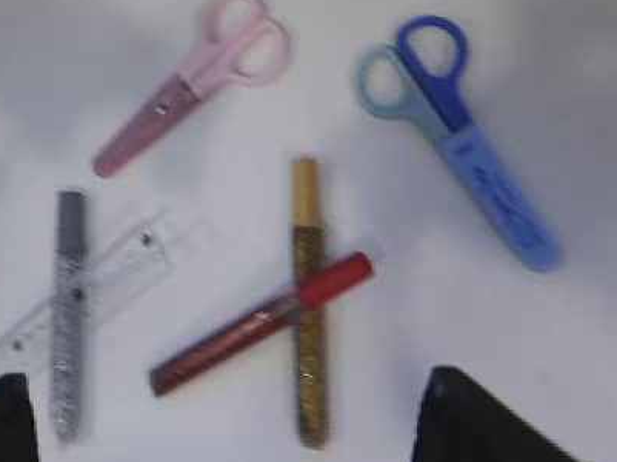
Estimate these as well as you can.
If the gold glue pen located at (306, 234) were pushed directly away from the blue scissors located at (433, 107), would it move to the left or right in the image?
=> Left
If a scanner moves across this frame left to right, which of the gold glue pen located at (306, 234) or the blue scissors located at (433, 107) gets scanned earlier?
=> The gold glue pen
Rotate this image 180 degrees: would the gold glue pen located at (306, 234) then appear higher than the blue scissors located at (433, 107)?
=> Yes
